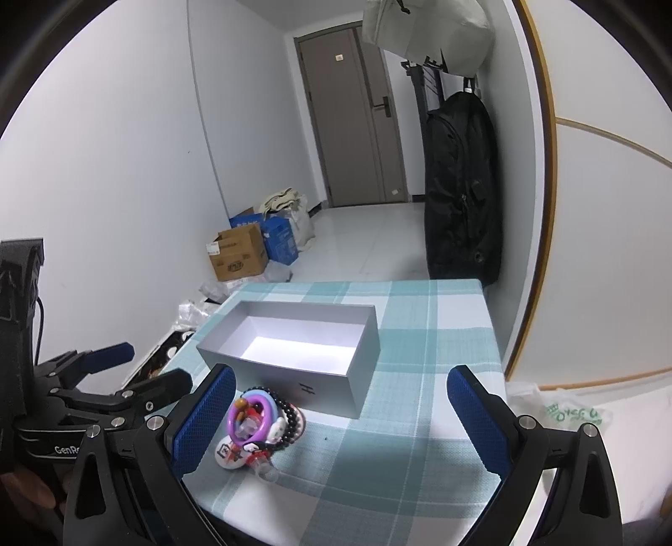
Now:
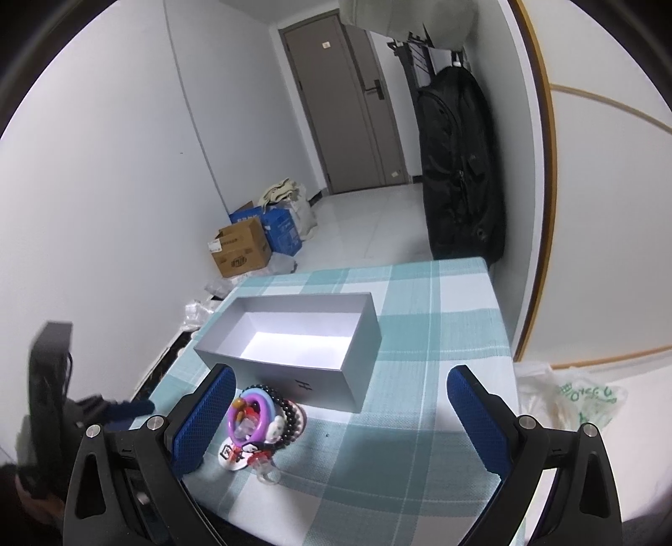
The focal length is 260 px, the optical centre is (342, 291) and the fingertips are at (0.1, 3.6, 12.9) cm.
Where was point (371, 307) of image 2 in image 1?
[374, 319]
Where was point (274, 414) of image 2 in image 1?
[276, 415]
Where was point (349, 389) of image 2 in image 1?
[352, 394]
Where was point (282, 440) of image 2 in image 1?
[281, 441]
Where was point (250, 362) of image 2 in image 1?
[252, 363]
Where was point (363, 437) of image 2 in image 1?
[361, 441]
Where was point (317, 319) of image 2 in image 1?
[319, 327]
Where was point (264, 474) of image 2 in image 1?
[262, 473]
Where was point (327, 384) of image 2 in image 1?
[331, 388]
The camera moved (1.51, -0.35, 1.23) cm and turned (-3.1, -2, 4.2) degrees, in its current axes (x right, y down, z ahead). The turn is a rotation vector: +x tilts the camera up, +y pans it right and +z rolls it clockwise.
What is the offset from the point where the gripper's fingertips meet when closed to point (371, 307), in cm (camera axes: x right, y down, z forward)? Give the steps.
Same point in image 1: (374, 319)
Lens distortion: small
With the camera's turn undone = (374, 319) rotated by (3.1, 2, -4.2) degrees = (385, 302)
Shift in x = 385 − 371 = 14 px
Pixels from centre = 385 − 342 = 43 px
Depth = (focal length × move right − pixels from centre × move ahead) ÷ shift = (260 × 1.51 − 43 × 1.23) ÷ 14 = (392.6 − 52.89) ÷ 14 = 339.71 ÷ 14 = 24.3 cm
Right of the camera = (x − centre x) × depth ÷ focal length = (371 − 342) × 24.3 ÷ 260 = 2.7 cm
Down from the camera = (y − centre y) × depth ÷ focal length = (307 − 291) × 24.3 ÷ 260 = 1.5 cm
Offset = (right, down, depth) − fingertips = (2.7, 1.5, 24.3) − (0.1, 3.6, 12.9) = (2.6, -2.1, 11.4) cm
Between the fingers? no
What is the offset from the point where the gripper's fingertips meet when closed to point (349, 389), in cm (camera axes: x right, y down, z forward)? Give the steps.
Same point in image 1: (352, 394)
Lens distortion: small
With the camera's turn undone = (352, 394) rotated by (3.1, 2, -4.2) degrees = (368, 377)
Shift in x = 368 − 349 = 19 px
Pixels from centre = 368 − 342 = 26 px
Depth = (focal length × move right − pixels from centre × move ahead) ÷ shift = (260 × 1.51 − 26 × 1.23) ÷ 19 = (392.6 − 31.98) ÷ 19 = 360.62 ÷ 19 = 19.0 cm
Right of the camera ≈ 0.5 cm
Down from the camera ≈ 7.6 cm
Offset = (right, down, depth) − fingertips = (0.5, 7.6, 19.0) − (0.1, 3.6, 12.9) = (0.4, 4.0, 6.1) cm
Between the fingers? no
